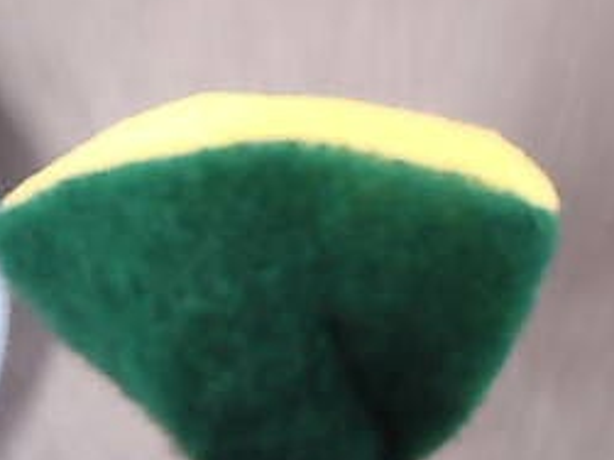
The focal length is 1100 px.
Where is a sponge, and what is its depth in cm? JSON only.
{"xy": [297, 275], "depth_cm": 10.3}
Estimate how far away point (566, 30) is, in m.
0.346
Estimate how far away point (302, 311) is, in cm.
10.4
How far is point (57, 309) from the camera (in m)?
0.107
